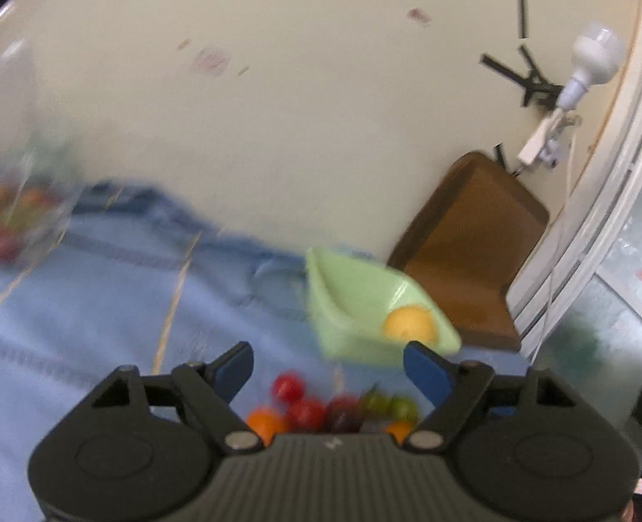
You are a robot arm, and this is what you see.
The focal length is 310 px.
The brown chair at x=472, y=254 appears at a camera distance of 20.2in.
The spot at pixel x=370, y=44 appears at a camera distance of 11.9in.
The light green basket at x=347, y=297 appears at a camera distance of 16.5in.
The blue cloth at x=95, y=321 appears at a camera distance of 7.6in.
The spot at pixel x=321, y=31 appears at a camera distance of 11.1in.
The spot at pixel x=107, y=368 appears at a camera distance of 6.5in.
